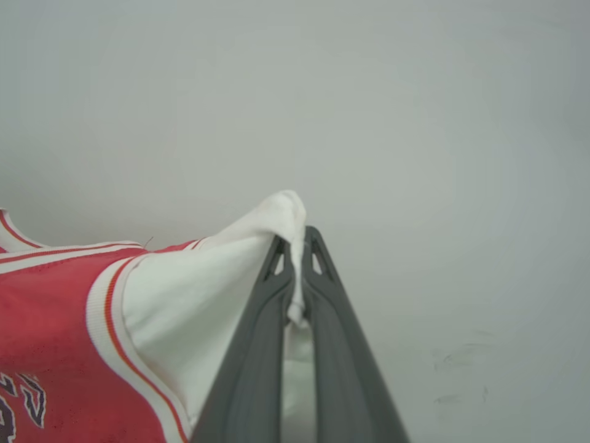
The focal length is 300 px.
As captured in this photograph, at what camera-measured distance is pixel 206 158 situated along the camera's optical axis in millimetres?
360

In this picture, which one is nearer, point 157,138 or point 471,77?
point 471,77

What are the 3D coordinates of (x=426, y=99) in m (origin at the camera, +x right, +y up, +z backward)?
(0.141, 0.130, -0.317)

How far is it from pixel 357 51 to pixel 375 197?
158 mm

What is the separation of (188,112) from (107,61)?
0.110 m

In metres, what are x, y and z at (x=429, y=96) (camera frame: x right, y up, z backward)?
(0.143, 0.133, -0.316)

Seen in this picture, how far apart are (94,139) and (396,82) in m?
0.364

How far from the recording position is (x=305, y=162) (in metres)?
0.348

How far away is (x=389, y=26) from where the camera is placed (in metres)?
0.303

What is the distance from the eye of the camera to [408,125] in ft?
1.071

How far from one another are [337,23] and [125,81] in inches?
9.80

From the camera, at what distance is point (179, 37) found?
32.5 cm

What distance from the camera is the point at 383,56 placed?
0.311 metres

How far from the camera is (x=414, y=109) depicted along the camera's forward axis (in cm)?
32.1

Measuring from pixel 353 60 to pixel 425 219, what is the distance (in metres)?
0.193

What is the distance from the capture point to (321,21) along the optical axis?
309mm

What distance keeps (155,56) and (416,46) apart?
0.285 m

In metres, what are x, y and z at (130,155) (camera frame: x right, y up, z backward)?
(-0.204, 0.081, -0.367)

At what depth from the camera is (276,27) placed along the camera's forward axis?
315mm

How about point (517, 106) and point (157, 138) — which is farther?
point (157, 138)
